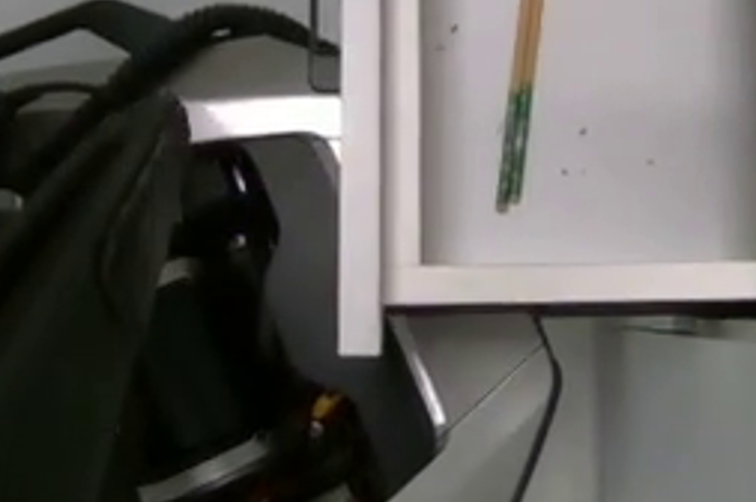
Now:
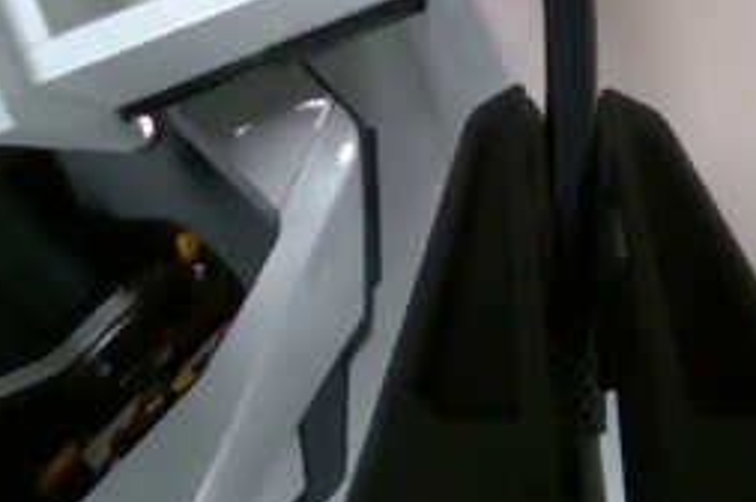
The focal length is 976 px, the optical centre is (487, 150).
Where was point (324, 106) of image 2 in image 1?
[530, 348]
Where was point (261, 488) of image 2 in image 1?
out of view
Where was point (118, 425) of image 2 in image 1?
out of view
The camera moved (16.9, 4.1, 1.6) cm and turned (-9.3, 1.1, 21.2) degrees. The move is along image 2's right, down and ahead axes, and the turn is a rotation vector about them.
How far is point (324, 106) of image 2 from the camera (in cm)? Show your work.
Match in image 1: (530, 348)
Lens distortion: small
Corrected for the turn = (530, 348) rotated by (9.3, -1.1, -21.2) degrees = (550, 165)
Parallax in x = 550 − 324 = 226 px
Pixels from centre = 550 − 487 = 63 px
Depth = (focal length × move right − pixels from centre × move ahead) ÷ parallax = (976 × 16.9 − 63 × 1.6) ÷ 226 = (16494.4 − 100.8) ÷ 226 = 16393.6 ÷ 226 = 72.5 cm
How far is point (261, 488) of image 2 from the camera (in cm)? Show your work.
Match in image 1: out of view, so can't triangulate
Depth ≈ 74.7 cm
